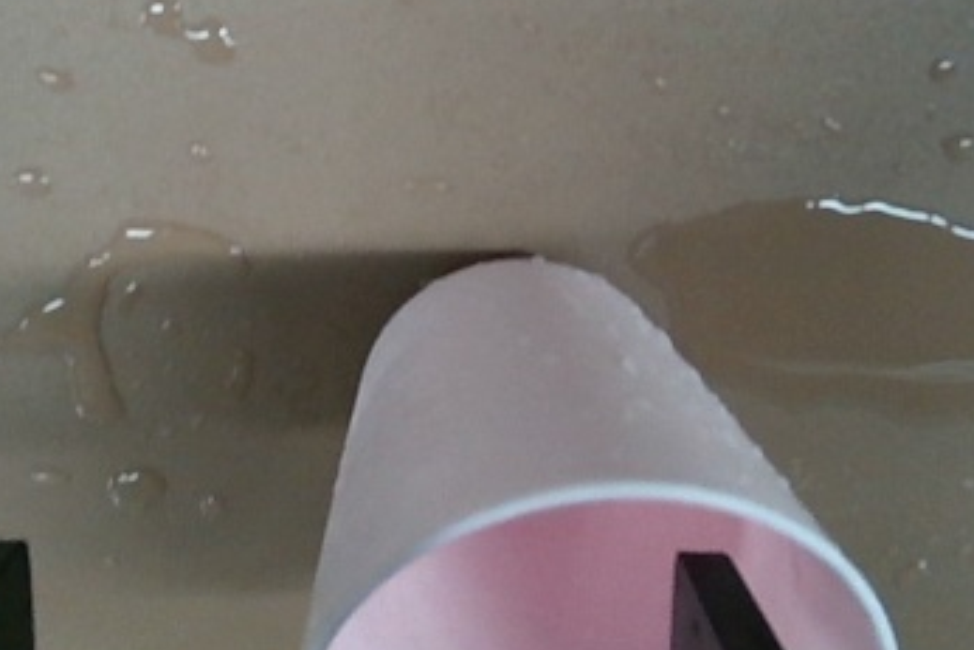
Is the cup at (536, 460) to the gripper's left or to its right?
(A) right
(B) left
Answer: A
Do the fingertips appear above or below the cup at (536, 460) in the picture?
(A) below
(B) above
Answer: A
